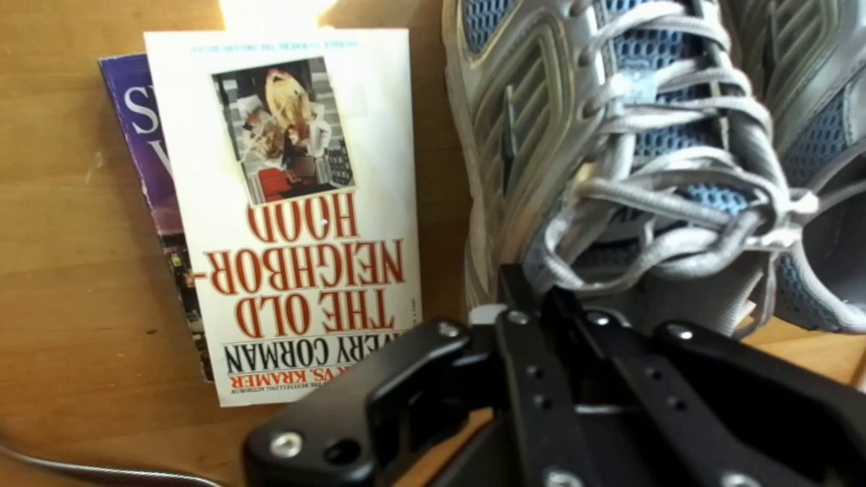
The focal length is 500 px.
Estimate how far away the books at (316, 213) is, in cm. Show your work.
Real size: about 10.4 cm
Edges: (182, 220), (415, 208)
Apparent size = sqrt((415 - 182)^2 + (220 - 208)^2) = 233 px
Depth = focal length * real size / apparent size = 500 * 10.4 / 233 = 22.3 cm
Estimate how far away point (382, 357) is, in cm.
10.9
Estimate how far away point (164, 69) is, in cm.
20.1
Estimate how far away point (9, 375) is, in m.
0.288
